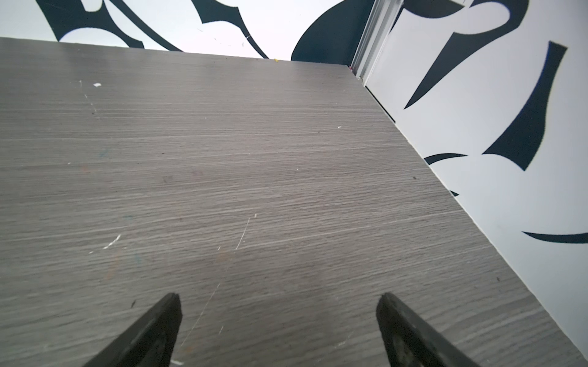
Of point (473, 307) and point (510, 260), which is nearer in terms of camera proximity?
point (473, 307)

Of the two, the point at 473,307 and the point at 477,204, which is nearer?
the point at 473,307

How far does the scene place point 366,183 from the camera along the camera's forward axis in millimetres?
231

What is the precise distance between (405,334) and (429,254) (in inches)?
5.87

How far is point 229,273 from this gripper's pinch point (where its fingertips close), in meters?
0.068

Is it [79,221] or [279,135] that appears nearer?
[79,221]

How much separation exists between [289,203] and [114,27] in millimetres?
397

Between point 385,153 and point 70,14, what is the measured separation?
19.52 inches

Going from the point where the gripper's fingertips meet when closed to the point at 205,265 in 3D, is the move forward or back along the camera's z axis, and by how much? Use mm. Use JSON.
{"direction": "forward", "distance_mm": 57}

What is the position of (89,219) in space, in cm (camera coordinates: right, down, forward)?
(-14.6, 2.5, 15.8)

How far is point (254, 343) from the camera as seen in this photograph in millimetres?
128

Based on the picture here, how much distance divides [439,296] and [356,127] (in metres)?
0.207

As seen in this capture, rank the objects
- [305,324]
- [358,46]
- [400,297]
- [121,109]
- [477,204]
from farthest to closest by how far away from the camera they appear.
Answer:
[358,46] > [477,204] > [121,109] > [400,297] > [305,324]

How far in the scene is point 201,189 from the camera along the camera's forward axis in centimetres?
19.0

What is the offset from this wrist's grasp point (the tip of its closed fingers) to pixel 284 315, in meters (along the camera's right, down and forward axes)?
(0.004, 0.032, 0.046)

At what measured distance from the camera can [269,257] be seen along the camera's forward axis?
16.2 centimetres

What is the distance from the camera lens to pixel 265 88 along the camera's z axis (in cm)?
32.1

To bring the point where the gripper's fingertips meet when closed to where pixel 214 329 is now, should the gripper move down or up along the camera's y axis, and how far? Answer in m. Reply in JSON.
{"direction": "down", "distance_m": 0.034}

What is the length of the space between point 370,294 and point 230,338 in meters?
0.104

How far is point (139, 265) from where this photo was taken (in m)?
0.144

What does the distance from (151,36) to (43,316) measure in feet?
1.288

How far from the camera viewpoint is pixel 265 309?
140mm

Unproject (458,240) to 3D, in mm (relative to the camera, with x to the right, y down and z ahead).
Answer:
(176, 51, 203)

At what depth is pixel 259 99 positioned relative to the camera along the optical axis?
299mm

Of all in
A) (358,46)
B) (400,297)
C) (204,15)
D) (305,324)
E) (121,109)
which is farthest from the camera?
(358,46)

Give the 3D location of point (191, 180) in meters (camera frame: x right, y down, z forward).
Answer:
(-0.084, -0.004, 0.194)

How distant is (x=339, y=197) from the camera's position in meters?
0.212
